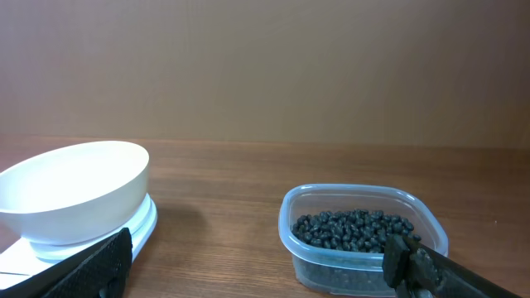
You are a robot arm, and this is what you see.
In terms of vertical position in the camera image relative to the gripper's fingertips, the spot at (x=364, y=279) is further down.
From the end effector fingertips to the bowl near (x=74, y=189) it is 0.39 metres.
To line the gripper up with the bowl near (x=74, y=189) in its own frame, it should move 0.27 metres to the left and 0.14 metres down.
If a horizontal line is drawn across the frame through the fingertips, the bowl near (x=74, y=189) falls above it.
